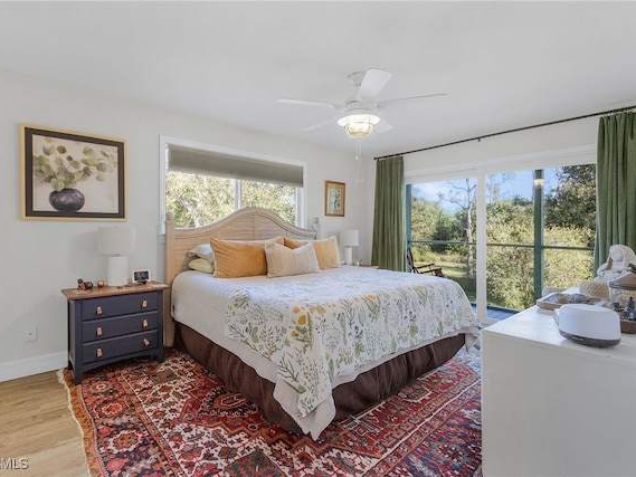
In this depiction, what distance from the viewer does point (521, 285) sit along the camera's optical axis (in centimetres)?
401

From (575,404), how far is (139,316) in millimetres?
2859

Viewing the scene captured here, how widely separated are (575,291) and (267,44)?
258 centimetres

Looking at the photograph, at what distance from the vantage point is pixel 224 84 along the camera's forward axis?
9.07 feet

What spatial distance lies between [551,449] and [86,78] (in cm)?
378

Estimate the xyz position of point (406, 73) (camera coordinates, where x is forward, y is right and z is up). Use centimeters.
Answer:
(254, 68, 127)

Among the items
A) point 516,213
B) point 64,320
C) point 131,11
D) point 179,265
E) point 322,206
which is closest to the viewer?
point 131,11

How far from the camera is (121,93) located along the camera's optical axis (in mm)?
2936

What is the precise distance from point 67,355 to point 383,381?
8.79 ft

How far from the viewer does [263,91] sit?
9.49 ft

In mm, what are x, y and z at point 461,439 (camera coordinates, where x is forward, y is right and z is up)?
(1884, 809, -1142)

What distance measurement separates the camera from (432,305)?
2.63 m

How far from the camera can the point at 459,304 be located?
9.52 ft

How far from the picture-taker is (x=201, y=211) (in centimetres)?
374

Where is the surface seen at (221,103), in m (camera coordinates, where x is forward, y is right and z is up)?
(3.20, -0.95, 1.33)

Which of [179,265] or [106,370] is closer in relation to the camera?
[106,370]

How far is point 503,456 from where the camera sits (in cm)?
142

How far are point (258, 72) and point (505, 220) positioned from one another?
10.9 feet

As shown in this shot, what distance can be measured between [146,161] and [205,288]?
152cm

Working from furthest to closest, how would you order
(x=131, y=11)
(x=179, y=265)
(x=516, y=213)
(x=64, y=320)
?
(x=516, y=213) > (x=179, y=265) > (x=64, y=320) > (x=131, y=11)

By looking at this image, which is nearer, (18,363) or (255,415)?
(255,415)

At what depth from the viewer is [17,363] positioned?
254cm

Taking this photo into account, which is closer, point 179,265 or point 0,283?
point 0,283
